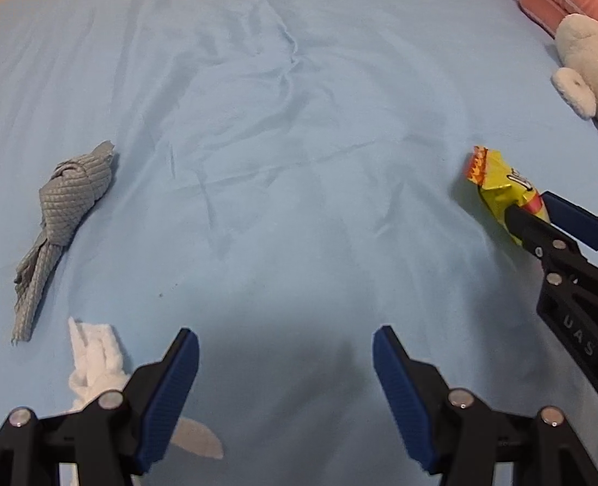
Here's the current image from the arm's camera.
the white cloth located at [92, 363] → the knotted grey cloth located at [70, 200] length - 0.09 meters.
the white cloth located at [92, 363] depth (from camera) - 0.13 meters.
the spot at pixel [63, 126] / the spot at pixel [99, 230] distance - 0.12 meters.
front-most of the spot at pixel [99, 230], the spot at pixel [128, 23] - The spot at pixel [99, 230].
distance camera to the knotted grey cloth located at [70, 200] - 0.16 meters.
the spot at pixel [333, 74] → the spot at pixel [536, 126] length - 0.20 meters.
